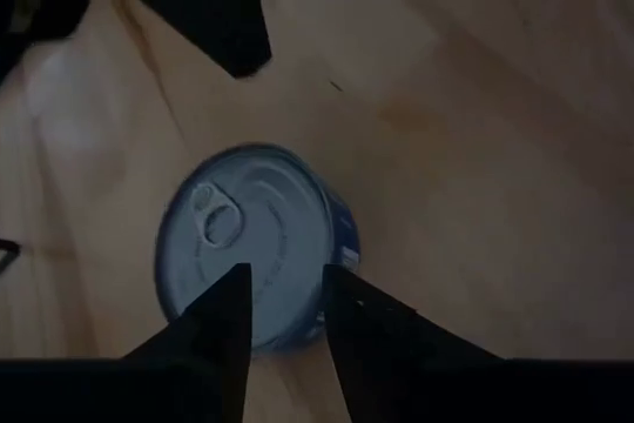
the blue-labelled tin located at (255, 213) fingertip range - 4.4 centimeters.
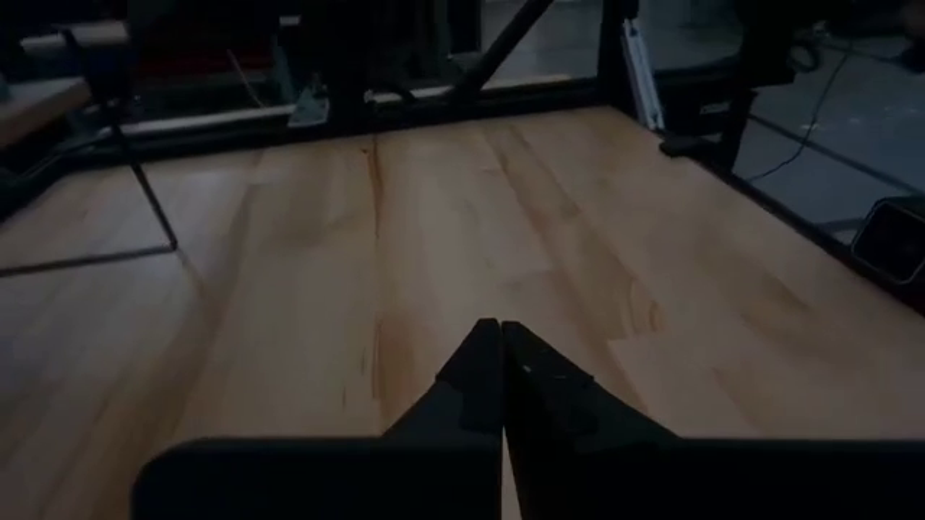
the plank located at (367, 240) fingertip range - 31.0 centimeters.
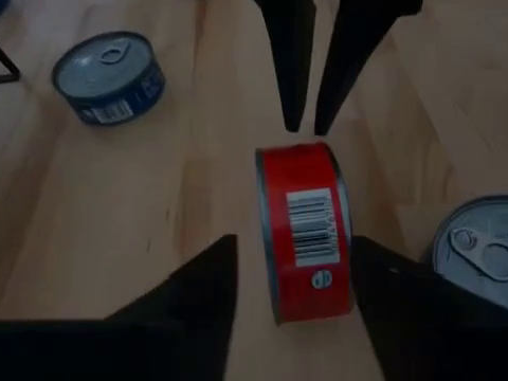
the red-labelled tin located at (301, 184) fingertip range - 3.4 centimeters.
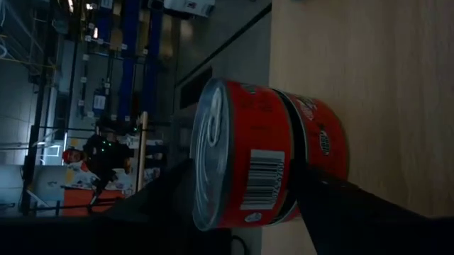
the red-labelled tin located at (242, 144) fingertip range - 1.9 centimeters.
